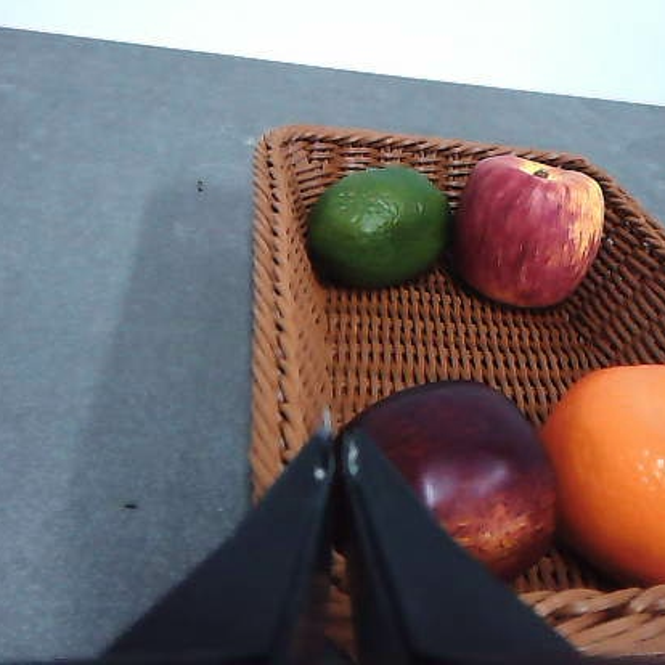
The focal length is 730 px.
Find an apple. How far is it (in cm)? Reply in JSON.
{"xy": [527, 228], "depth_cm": 33.4}
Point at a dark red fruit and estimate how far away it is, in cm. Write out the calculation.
Pixel: (460, 473)
Edge pixels: (407, 388), (550, 544)
Span in pixels = √((550 - 407)² + (544 - 388)²) = 212 px
True span ≈ 5.9 cm
Depth = focal length × true span / span in pixels = 730 × 5.9 / 212 = 20.3 cm
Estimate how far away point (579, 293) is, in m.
0.378
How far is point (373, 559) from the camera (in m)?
0.087
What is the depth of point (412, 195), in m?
0.349
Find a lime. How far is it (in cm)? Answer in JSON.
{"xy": [378, 225], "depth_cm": 33.6}
